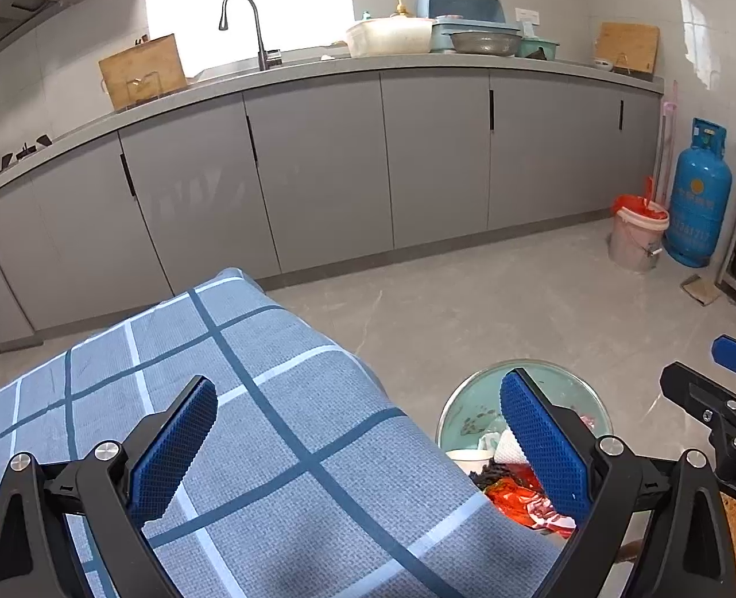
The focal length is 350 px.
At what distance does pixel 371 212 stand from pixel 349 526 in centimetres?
110.7

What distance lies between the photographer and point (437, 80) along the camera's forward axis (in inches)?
38.87

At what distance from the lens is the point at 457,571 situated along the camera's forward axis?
6.70 inches

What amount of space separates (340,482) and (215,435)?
119mm

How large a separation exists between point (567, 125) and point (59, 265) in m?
2.12

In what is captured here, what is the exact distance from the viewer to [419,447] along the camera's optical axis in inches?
10.05

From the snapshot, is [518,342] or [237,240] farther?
[237,240]

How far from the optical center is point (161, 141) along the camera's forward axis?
87.9 cm

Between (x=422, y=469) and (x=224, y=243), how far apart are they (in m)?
1.09

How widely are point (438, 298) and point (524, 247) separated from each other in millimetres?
516

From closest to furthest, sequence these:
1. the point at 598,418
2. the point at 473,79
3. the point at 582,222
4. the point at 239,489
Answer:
the point at 239,489
the point at 598,418
the point at 473,79
the point at 582,222

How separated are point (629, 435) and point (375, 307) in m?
0.89

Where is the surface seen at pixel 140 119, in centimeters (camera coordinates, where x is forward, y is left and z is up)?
(81.2, 68.8, 53.5)

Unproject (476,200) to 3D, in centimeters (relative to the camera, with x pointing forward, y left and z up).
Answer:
(128.8, -42.0, 37.7)

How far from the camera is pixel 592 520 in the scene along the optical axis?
0.147 ft

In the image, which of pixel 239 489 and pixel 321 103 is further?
pixel 321 103

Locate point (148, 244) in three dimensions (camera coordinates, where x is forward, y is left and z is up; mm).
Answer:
(1051, 760, 180)

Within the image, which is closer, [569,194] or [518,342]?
[518,342]

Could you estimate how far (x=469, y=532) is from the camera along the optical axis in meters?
0.19

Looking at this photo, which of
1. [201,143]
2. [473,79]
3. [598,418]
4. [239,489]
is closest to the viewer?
[239,489]

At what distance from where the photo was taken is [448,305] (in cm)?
117.1

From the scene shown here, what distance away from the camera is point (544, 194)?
1350 mm

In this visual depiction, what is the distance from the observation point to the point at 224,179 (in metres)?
1.01
